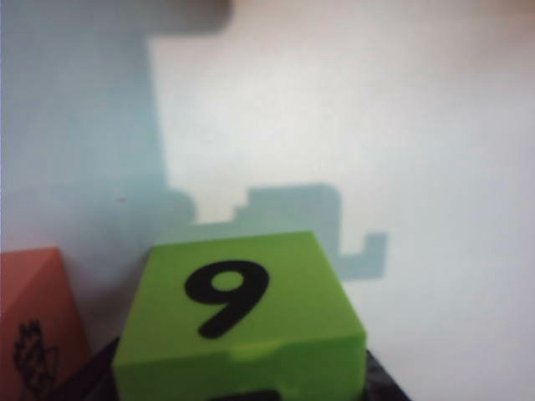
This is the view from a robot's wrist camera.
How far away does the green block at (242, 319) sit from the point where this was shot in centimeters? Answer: around 8.3 centimetres
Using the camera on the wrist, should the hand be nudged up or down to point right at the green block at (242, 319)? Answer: up
